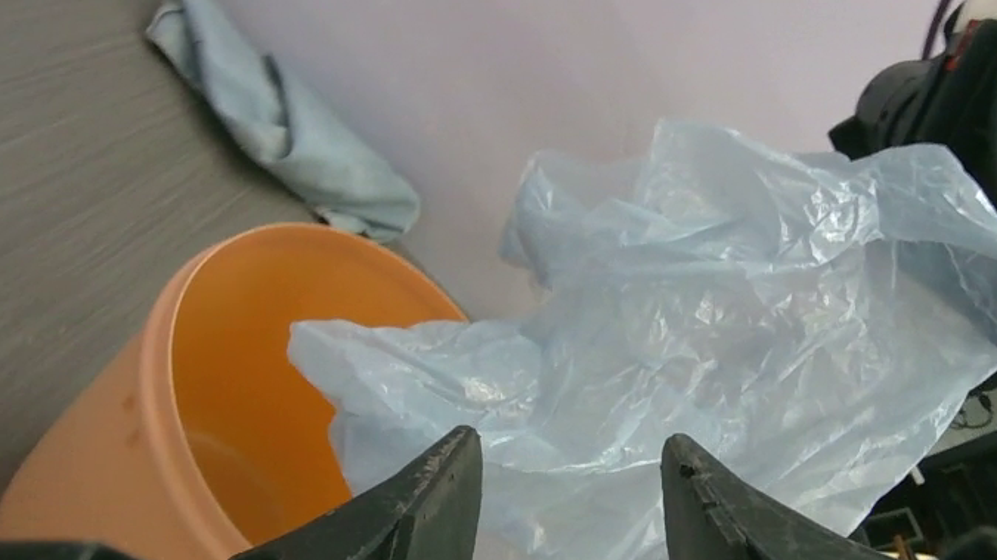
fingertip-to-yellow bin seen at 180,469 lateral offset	Left: 0.155 metres
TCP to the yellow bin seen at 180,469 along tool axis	0.045 metres
